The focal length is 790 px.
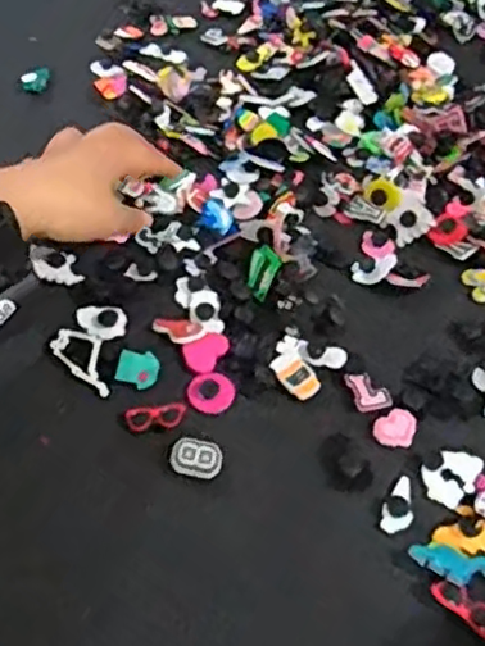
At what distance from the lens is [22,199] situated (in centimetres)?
42.3

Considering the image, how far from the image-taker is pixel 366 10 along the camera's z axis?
0.673m

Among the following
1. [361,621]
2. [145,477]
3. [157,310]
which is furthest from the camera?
[157,310]

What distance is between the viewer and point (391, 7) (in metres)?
0.689

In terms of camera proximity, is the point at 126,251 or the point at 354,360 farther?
the point at 126,251

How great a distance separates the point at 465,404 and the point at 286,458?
10.7cm

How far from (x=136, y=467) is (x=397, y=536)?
13.9 cm

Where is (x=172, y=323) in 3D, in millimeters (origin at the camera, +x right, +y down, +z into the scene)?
(-42, 0, 475)

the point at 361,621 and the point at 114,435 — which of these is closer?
the point at 361,621

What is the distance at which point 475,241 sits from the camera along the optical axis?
0.521 metres

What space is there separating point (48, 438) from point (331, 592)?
6.57 inches

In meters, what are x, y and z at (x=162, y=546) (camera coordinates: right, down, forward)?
(-0.040, 0.112, 0.409)

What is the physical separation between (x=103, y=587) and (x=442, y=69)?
18.57 inches

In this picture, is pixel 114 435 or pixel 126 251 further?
pixel 126 251

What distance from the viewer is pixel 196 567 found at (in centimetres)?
40.3

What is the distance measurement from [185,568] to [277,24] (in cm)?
46.7

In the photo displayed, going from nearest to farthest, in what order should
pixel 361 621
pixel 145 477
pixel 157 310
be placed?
pixel 361 621
pixel 145 477
pixel 157 310

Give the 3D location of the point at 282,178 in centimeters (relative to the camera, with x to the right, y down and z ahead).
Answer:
(2.9, -10.5, 56.4)

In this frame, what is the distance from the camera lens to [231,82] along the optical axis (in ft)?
2.016

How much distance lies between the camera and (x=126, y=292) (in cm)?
49.2

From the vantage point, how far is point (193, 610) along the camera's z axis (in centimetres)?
39.4

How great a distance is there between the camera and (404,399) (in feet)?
1.466

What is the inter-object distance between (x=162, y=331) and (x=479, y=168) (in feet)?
0.884
